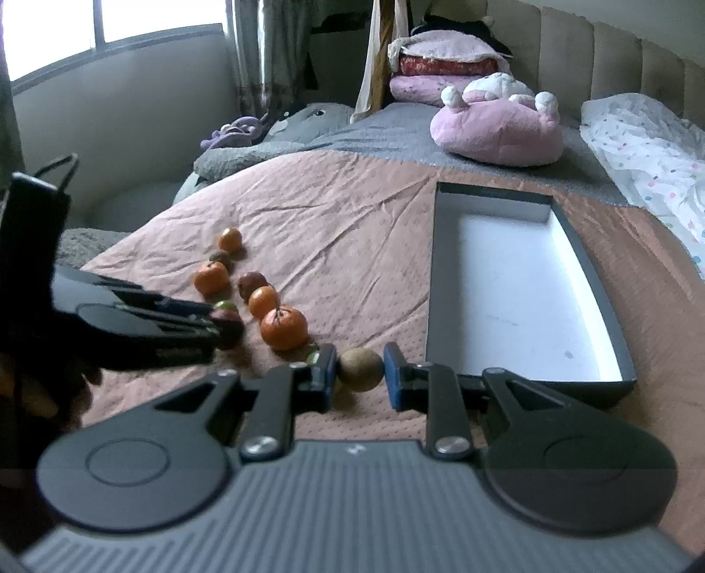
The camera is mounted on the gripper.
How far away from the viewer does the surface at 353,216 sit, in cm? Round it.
around 46 centimeters
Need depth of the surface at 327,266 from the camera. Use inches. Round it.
around 15 inches
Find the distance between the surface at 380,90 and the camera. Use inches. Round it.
around 50 inches
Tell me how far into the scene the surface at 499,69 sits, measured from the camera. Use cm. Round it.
around 101 centimeters
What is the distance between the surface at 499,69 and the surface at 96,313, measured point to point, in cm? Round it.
around 138 centimeters
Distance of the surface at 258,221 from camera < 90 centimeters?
yes
